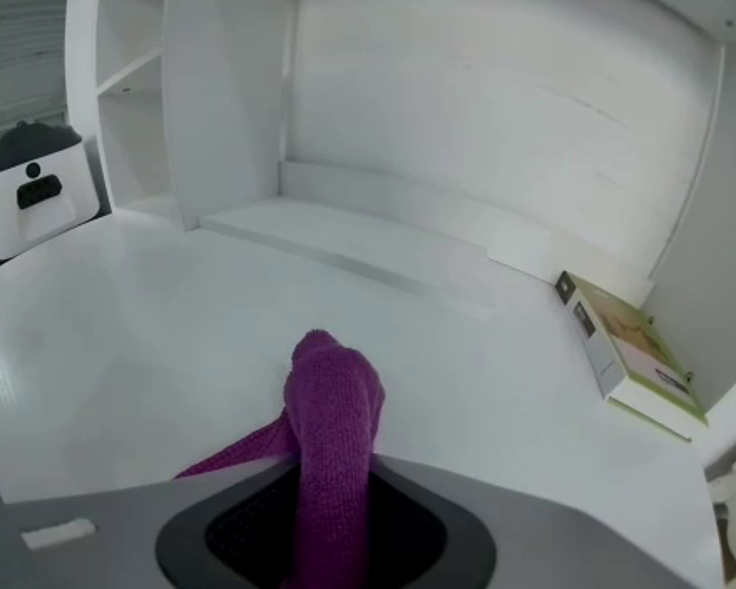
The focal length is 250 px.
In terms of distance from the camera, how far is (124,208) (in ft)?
1.209

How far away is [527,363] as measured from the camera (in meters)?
0.201

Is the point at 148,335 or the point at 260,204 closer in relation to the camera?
the point at 148,335

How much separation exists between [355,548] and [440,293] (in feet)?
0.739

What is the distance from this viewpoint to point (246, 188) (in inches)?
15.79

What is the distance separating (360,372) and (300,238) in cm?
24.2

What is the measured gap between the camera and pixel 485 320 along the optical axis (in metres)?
0.245

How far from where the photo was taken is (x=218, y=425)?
0.356ft

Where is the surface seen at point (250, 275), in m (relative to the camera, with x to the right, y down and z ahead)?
(-0.118, -0.022, 0.240)

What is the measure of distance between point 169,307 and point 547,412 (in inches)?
12.44

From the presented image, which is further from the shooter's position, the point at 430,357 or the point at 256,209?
the point at 256,209

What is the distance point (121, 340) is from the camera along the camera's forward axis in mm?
137

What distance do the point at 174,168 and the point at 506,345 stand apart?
436 mm

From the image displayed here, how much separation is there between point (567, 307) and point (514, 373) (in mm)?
210

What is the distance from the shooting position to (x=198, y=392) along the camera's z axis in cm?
12.2

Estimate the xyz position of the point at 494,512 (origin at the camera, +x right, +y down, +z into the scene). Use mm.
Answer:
(37, 59, 52)

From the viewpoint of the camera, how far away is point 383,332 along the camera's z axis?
20.2 cm

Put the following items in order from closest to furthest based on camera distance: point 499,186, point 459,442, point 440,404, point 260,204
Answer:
point 459,442 → point 440,404 → point 499,186 → point 260,204

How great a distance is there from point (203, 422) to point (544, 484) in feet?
0.661

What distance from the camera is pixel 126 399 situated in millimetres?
103

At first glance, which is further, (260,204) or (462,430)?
(260,204)

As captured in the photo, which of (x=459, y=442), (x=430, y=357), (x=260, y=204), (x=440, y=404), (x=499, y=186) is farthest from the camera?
(x=260, y=204)

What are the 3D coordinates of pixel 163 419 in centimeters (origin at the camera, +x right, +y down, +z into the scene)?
(-11.2, 6.6, 10.1)
